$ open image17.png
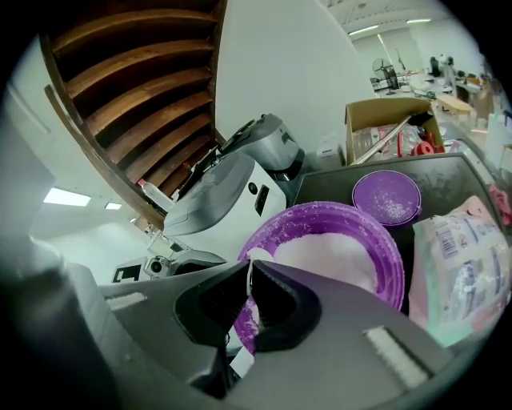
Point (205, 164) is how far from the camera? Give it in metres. 0.435 m
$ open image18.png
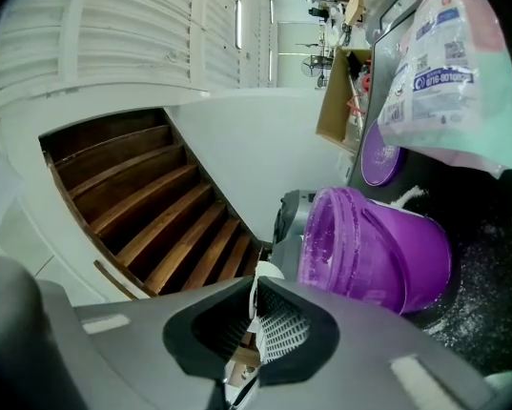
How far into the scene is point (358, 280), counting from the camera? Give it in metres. 0.085 m
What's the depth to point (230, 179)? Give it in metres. 1.553 m
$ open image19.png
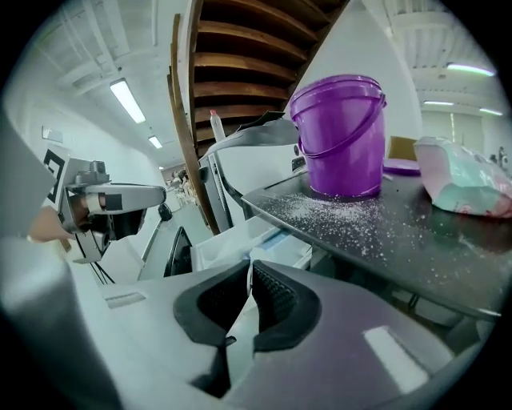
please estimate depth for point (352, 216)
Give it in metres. 0.109 m
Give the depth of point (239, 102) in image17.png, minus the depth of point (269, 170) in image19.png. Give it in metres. 0.569 m
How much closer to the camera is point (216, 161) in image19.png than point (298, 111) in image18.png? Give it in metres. 0.530 m
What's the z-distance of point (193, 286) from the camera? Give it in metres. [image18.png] 1.046 m
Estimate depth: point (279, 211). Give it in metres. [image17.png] 0.579 m
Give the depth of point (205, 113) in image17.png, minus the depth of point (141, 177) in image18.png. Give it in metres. 0.258 m
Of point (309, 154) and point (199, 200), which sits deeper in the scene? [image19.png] point (199, 200)
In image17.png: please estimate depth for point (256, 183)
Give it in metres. 0.509 m
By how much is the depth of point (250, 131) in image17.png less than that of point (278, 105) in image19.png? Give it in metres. 0.633 m
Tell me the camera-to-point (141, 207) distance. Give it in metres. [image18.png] 0.916 m
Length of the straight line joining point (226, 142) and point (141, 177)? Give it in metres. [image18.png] 0.855 m
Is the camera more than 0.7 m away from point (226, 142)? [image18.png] yes
